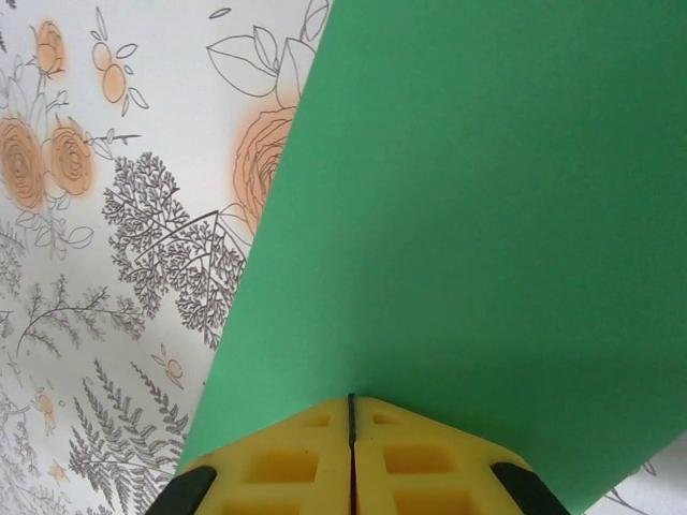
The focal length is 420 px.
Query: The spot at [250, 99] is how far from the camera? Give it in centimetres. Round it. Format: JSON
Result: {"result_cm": 11}
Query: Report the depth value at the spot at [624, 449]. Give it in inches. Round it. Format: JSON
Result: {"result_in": 3}
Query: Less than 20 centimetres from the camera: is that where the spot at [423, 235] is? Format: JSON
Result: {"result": true}
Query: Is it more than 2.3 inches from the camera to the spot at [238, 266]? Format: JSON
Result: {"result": true}
